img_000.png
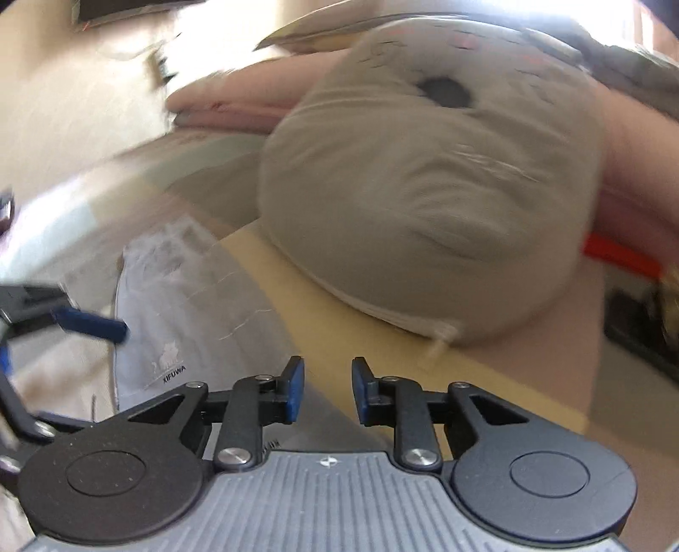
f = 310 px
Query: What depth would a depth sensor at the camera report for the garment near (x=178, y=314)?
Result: The depth is 8.9 inches.
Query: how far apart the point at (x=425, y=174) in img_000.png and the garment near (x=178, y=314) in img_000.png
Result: approx 8.1 inches
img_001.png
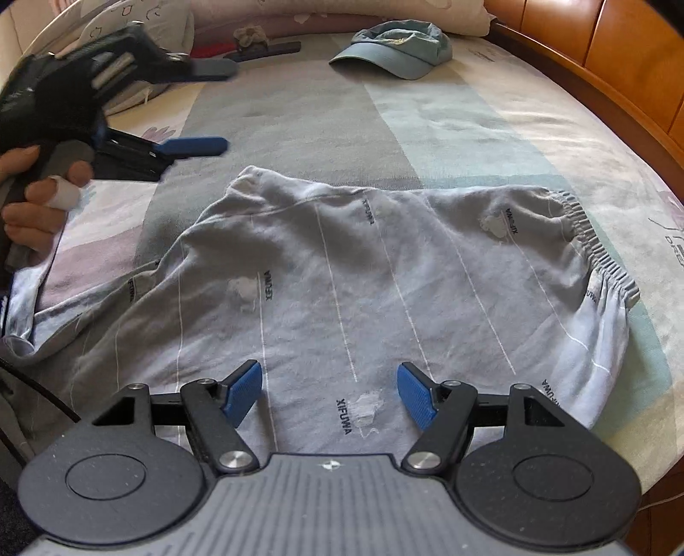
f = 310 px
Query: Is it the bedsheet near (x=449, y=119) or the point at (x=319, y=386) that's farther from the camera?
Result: That's the bedsheet near (x=449, y=119).
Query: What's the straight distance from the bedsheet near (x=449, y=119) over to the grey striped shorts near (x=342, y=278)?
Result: Looks like 10.2 inches.
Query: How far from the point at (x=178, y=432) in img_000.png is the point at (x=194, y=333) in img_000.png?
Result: About 6.4 inches.
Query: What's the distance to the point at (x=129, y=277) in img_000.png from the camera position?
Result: Around 10.4 inches.
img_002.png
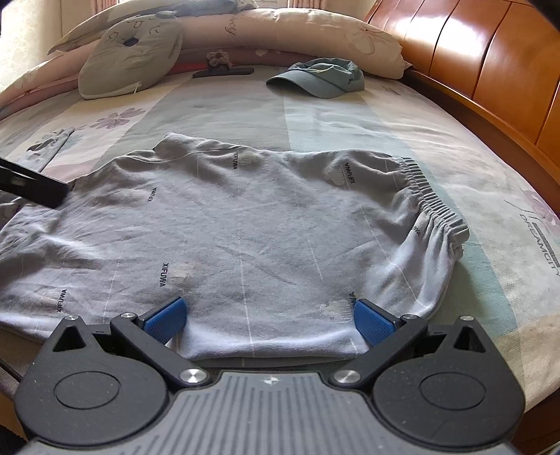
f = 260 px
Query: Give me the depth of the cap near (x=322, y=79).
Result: Depth: 18.6 inches.
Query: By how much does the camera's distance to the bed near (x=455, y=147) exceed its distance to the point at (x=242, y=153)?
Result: Close to 4.1 inches.
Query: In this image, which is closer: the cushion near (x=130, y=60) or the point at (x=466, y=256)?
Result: The point at (x=466, y=256) sits closer.
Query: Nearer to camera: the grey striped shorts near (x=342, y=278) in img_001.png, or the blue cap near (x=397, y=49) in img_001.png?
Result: The grey striped shorts is closer to the camera.
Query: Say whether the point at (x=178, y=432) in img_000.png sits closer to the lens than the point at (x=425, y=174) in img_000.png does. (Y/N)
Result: Y
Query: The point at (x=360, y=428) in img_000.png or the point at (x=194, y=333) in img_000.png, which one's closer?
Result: The point at (x=360, y=428) in img_000.png, I think.
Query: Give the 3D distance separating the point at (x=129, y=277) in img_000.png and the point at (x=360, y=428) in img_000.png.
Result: Roughly 9.9 inches.
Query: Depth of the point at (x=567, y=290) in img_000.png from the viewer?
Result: I'd estimate 8.7 inches.
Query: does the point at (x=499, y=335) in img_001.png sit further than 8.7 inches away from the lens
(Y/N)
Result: N
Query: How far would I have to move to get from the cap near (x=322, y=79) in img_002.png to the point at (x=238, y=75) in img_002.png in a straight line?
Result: ~9.0 inches
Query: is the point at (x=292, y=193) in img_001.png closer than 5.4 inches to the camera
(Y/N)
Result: N
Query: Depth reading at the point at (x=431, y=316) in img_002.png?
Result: I'd say 5.4 inches.
